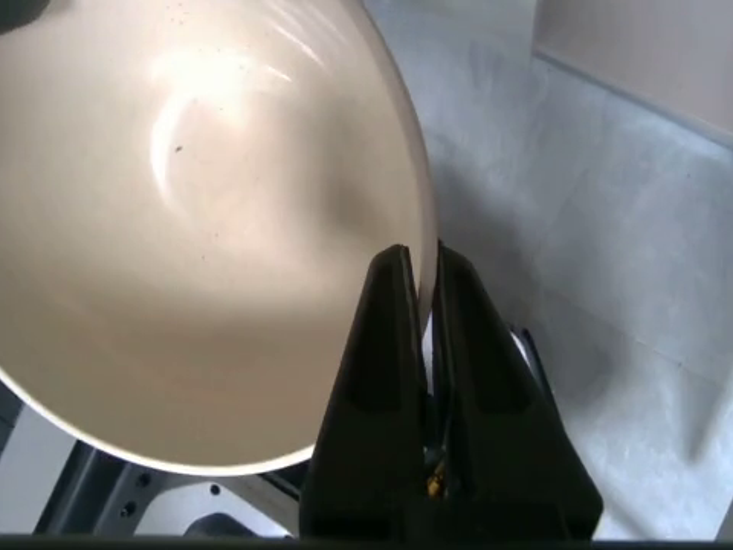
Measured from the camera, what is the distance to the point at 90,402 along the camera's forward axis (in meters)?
0.17

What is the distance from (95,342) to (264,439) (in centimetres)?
7.5

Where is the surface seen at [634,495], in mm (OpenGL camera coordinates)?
(371, -306, -682)

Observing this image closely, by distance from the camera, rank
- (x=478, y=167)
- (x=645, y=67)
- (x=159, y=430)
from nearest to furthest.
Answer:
1. (x=159, y=430)
2. (x=645, y=67)
3. (x=478, y=167)

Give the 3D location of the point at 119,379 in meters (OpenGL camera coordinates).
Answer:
(-0.085, -0.036, -0.177)

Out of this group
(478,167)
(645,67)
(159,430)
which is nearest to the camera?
(159,430)

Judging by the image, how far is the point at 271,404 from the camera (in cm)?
16.8

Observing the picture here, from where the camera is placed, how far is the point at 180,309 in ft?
0.65

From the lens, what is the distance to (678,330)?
658 millimetres

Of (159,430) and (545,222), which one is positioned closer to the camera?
(159,430)

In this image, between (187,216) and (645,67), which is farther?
(645,67)

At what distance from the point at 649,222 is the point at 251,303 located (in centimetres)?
63.6

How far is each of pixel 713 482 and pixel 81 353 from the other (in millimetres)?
781

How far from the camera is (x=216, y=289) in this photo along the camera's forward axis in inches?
7.86

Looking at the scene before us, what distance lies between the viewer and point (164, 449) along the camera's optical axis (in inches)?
6.20

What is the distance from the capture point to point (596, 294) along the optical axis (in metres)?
0.69

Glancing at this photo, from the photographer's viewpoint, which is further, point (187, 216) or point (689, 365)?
point (689, 365)

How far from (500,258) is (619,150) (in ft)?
0.70

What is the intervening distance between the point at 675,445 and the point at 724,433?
0.203 feet

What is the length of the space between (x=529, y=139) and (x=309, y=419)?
25.28 inches

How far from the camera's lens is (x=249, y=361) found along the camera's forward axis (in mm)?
185

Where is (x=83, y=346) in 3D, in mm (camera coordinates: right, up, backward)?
(-99, -25, -180)

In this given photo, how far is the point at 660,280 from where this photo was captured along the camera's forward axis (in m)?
0.66
